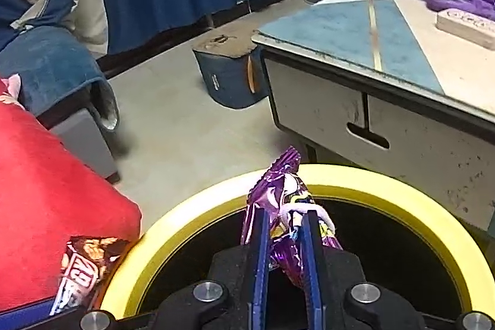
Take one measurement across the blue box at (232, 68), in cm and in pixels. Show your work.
Real size ≈ 30.4 cm
Opposite edges: (220, 33), (246, 107)
Size in pixels = sqrt((246 - 220)^2 + (107 - 33)^2) = 78 px
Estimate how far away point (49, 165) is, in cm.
28.1
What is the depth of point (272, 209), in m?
0.14
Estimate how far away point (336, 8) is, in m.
0.87
